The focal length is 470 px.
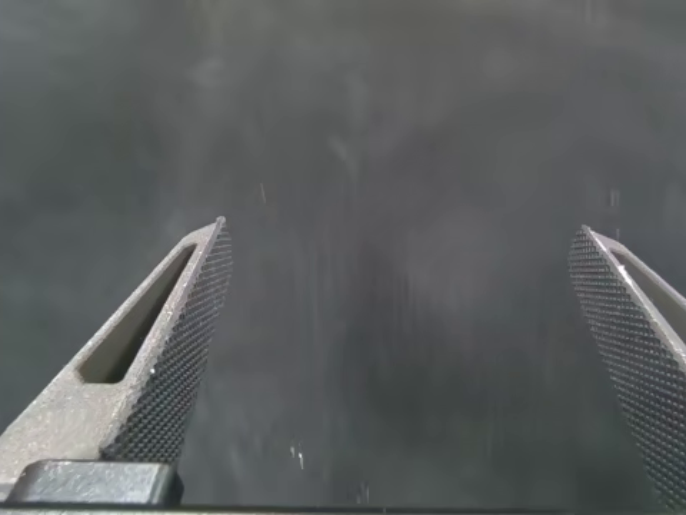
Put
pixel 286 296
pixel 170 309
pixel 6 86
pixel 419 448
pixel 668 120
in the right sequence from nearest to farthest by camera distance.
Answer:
pixel 170 309, pixel 419 448, pixel 286 296, pixel 6 86, pixel 668 120

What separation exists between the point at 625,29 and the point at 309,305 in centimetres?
27.3

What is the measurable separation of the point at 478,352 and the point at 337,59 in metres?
0.18

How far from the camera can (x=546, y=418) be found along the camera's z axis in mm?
194

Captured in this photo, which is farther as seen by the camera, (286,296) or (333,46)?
(333,46)

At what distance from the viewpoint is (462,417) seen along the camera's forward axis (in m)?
0.19

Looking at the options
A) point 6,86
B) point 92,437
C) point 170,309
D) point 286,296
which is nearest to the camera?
point 92,437

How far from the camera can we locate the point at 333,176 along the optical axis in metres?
0.23

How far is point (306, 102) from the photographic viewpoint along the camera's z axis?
0.825 feet

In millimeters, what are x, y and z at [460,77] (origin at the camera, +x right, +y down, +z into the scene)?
(68, -103, 265)

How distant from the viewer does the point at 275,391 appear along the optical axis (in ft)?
0.63

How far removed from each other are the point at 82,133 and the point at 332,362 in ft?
0.55

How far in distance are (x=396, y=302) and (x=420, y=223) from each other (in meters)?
0.04

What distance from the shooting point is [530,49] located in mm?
277

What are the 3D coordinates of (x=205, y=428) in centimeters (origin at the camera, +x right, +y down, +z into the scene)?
(-5.4, 6.8, 18.6)

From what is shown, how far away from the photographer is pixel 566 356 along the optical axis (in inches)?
8.07

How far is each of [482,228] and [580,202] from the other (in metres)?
0.06

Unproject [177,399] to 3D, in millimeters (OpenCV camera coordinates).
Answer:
(-32, 28, 93)

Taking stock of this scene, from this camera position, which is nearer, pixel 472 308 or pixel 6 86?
pixel 472 308

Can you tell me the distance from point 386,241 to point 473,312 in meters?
0.05

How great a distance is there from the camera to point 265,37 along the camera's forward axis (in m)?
0.27

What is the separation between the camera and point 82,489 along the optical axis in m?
0.06

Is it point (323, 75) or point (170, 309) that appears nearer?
point (170, 309)
